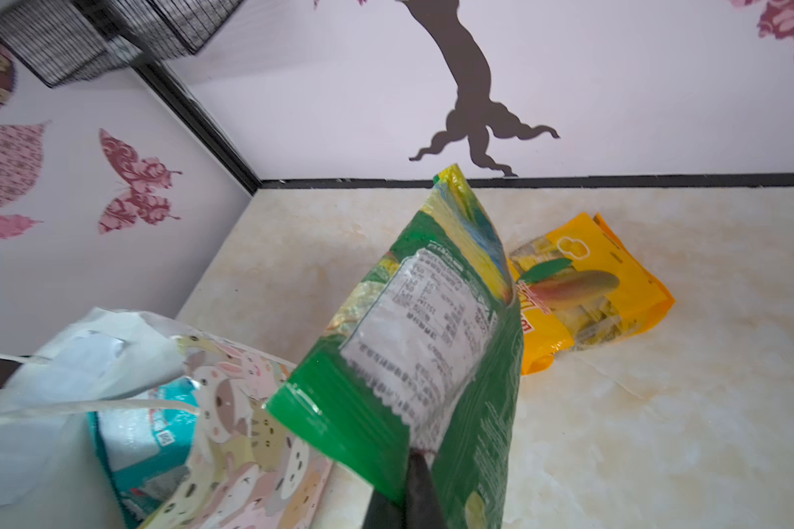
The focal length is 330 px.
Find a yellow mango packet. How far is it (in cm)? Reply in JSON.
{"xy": [592, 299], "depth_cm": 33.5}
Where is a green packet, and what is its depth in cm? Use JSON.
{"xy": [407, 375], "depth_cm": 9.0}
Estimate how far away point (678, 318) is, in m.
0.358
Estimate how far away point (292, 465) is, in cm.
29.3
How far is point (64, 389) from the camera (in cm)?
30.3
